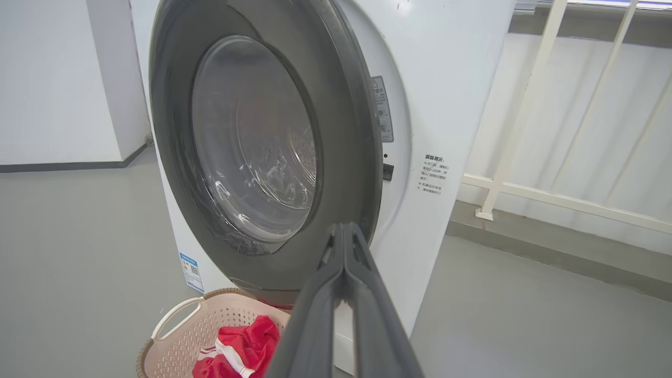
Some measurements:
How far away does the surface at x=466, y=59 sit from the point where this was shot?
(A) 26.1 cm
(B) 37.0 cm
(A)
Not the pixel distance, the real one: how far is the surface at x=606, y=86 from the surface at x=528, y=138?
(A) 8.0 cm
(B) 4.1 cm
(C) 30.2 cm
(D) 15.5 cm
(C)
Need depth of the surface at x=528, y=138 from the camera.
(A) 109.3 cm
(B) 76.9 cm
(A)
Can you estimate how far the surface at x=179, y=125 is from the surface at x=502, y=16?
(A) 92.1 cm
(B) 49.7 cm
(B)
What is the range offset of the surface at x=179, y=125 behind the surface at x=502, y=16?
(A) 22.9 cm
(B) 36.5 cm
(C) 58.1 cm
(A)
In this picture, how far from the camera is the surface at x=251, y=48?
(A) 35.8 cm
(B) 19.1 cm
(A)
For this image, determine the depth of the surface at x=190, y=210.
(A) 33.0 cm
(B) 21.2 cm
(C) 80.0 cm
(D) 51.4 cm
(D)
